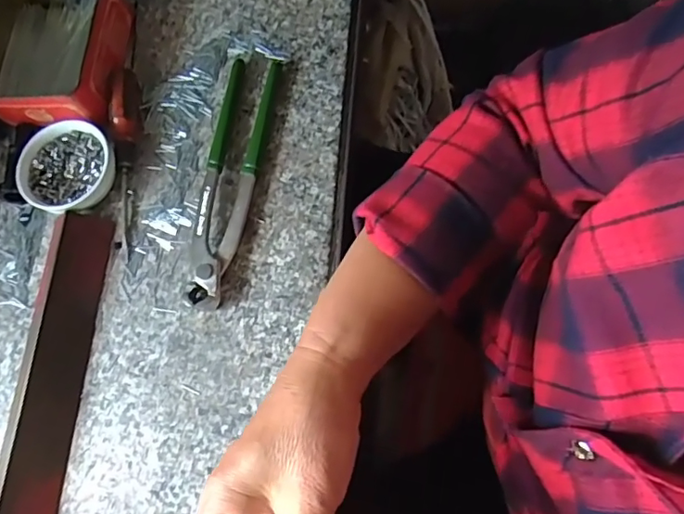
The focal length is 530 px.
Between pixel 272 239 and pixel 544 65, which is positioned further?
pixel 272 239

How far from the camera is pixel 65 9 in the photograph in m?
0.460

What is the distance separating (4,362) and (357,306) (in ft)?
0.921

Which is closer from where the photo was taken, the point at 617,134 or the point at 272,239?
the point at 617,134

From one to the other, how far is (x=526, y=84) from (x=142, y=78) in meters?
0.309

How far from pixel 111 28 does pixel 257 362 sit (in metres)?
0.296

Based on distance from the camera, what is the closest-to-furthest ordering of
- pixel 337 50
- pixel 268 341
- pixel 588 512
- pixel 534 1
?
1. pixel 588 512
2. pixel 268 341
3. pixel 337 50
4. pixel 534 1

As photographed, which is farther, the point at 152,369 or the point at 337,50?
the point at 337,50

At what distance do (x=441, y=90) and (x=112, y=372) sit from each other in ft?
2.595

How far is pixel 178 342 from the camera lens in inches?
14.72

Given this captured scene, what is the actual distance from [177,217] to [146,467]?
0.175 metres

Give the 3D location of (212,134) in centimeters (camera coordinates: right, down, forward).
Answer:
(-10.4, -9.8, 41.7)

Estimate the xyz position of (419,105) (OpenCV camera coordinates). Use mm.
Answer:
(140, -275, 957)

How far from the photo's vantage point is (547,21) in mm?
1323

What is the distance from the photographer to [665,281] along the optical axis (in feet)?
0.742

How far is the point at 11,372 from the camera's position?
1.257 feet

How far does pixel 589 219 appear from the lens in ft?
0.801

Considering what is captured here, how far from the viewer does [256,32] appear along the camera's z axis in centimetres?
43.9

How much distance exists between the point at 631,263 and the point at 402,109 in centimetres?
75.9

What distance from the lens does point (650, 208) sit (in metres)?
0.225

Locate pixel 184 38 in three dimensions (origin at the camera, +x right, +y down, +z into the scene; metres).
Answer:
(-0.136, -0.189, 0.447)

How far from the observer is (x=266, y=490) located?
0.808ft

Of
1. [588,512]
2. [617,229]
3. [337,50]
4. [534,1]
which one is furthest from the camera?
[534,1]
